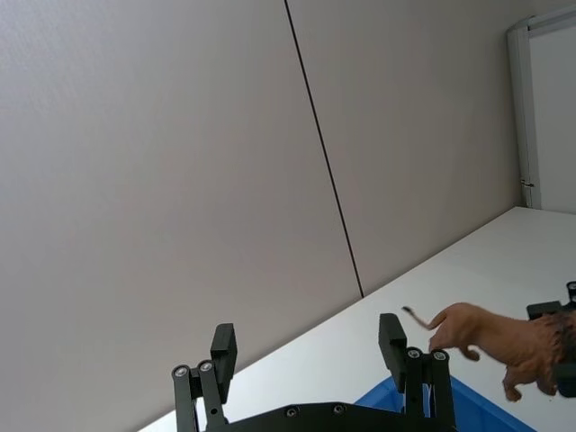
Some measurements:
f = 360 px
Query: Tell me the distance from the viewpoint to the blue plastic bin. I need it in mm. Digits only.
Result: 301
